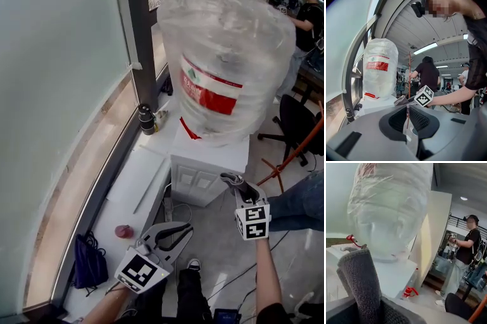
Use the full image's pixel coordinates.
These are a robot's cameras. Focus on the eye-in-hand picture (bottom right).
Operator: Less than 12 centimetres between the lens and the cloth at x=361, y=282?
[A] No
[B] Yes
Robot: [B] Yes
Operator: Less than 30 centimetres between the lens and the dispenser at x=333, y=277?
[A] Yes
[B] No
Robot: [A] Yes
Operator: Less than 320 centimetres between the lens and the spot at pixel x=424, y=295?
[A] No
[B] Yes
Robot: [B] Yes
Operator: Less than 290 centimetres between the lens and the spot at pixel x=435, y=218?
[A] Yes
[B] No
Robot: [A] Yes
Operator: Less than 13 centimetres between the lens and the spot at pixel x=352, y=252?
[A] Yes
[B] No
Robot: [A] Yes
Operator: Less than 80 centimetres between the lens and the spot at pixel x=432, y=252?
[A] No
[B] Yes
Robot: [A] No
